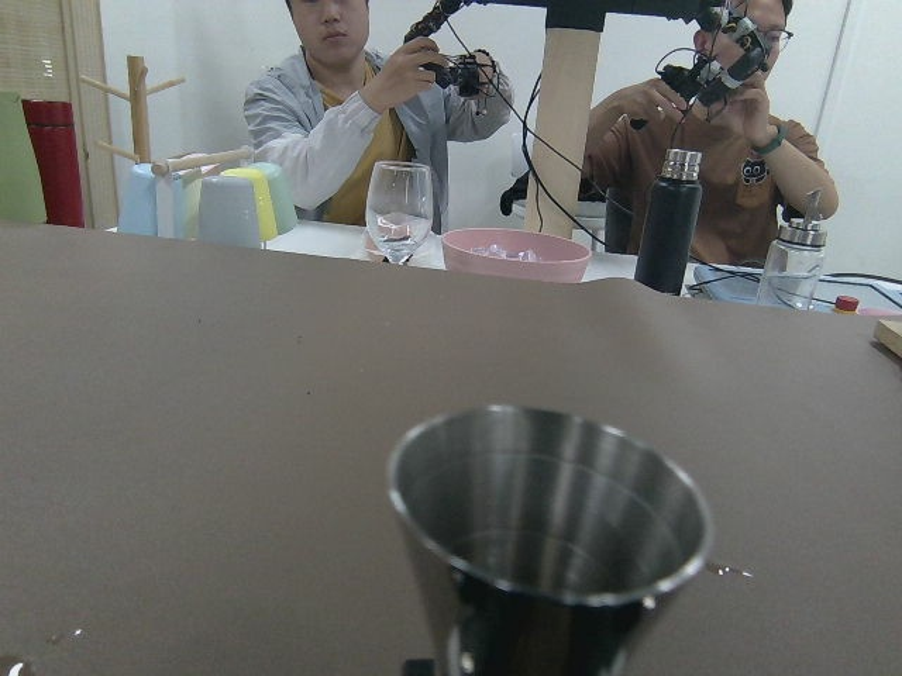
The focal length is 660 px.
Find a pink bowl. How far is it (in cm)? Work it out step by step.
Location: (561, 268)
Edge pixels: (443, 246), (587, 261)
Size in pixels = √((587 - 443)² + (261 - 246)²) = 145 px
Actual size ≈ 17.9 cm
Depth = focal length × actual size / size in pixels = 660 × 17.9 / 145 = 81.5 cm
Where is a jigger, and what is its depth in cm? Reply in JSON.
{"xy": [553, 531], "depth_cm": 12.5}
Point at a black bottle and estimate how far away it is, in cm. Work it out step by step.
Location: (674, 197)
Edge pixels: (647, 215), (695, 225)
Size in pixels = √((695 - 647)² + (225 - 215)²) = 49 px
Actual size ≈ 6.9 cm
Depth = focal length × actual size / size in pixels = 660 × 6.9 / 49 = 92.9 cm
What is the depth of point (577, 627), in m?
0.082
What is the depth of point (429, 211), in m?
0.739
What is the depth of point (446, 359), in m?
0.445
